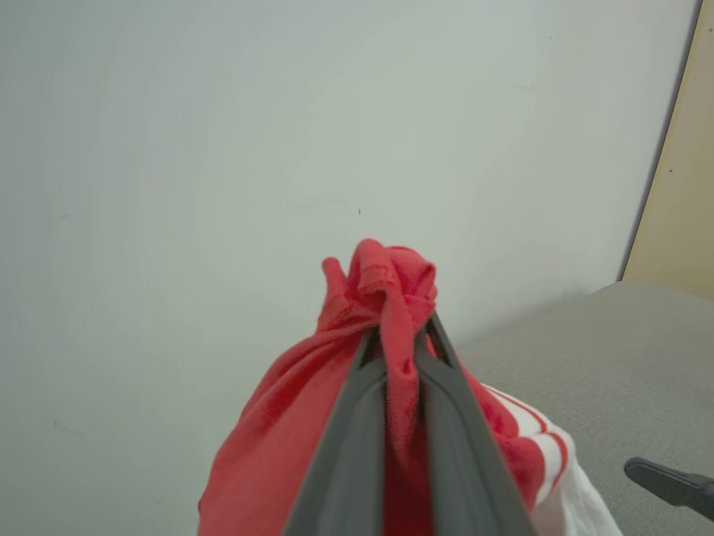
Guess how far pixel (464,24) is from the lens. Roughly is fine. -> In camera coordinates, pixel (464,24) has a depth of 62 centimetres.
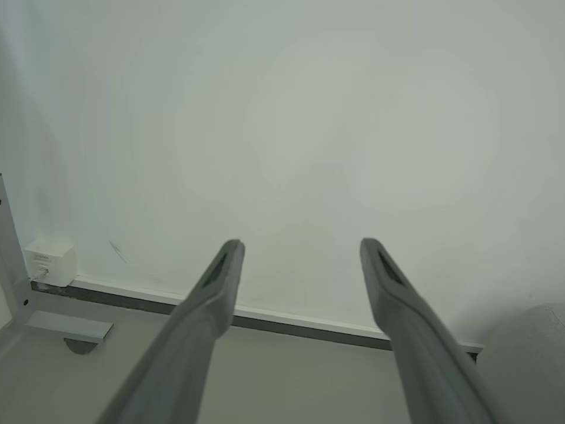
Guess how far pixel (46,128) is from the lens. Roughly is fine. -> In camera coordinates, pixel (46,128) has a depth of 57 centimetres.
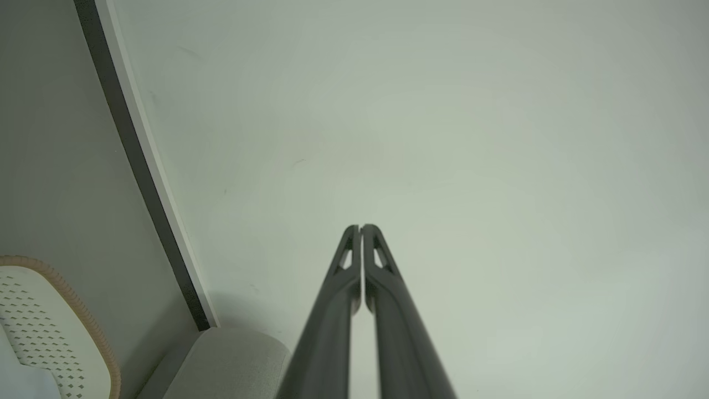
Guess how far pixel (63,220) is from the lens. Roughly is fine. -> In camera coordinates, pixel (63,220) has a depth of 44 centimetres.
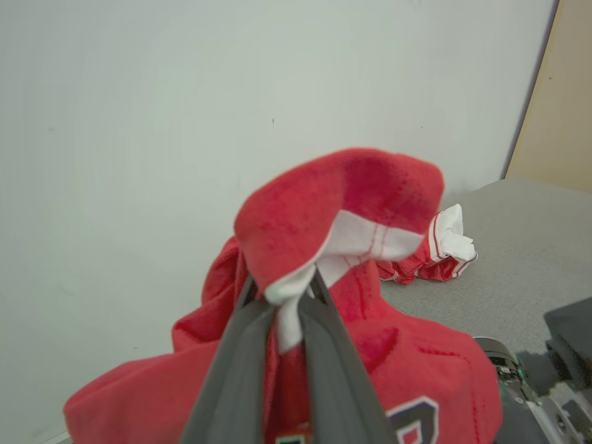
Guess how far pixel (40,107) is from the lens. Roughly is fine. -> In camera coordinates, pixel (40,107) has a depth of 36 centimetres.
